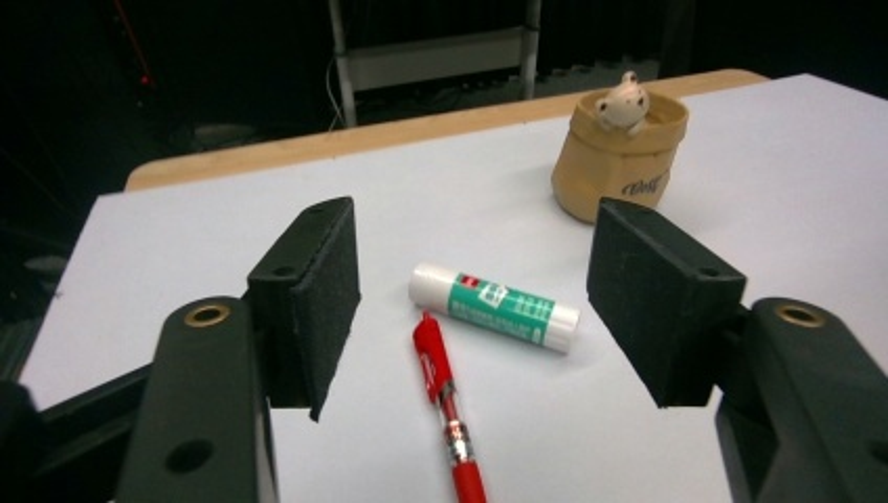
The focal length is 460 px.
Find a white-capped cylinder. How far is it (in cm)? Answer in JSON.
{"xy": [449, 292], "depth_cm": 25.8}
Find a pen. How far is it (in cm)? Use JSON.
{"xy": [426, 334], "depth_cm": 24.8}
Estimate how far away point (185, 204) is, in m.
0.373
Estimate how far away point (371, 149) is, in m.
0.478
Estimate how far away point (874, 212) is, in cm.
34.1
